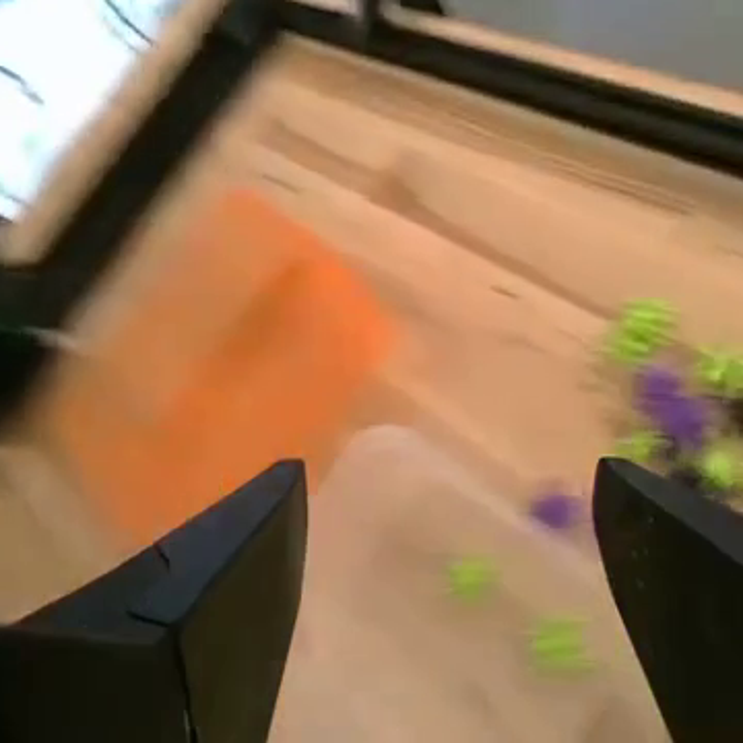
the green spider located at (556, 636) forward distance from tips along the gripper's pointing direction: 5.5 inches
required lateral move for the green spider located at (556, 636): right
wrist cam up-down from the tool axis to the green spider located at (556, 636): 6.2 inches down
